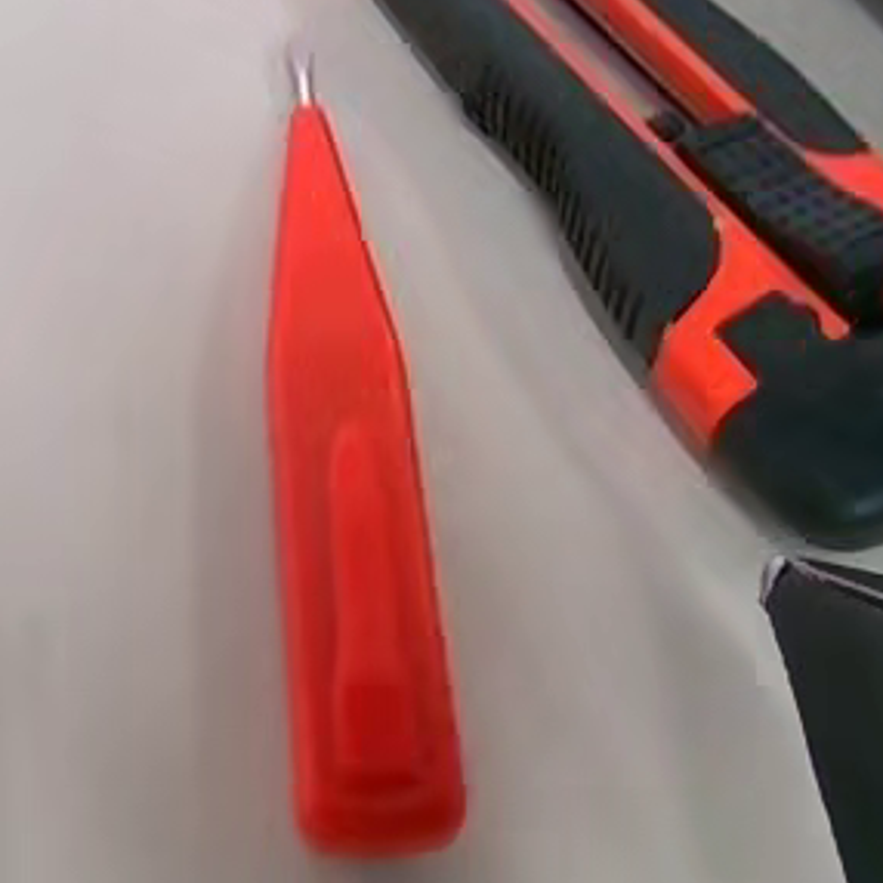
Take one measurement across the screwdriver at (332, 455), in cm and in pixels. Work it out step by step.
Actual size: about 1.6 cm
Opposite edges: (271, 460), (416, 450)
Apparent size = sqrt((416 - 271)^2 + (460 - 450)^2) = 145 px
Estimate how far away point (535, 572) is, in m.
0.13
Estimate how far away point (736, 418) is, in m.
0.13
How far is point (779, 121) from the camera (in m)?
0.14
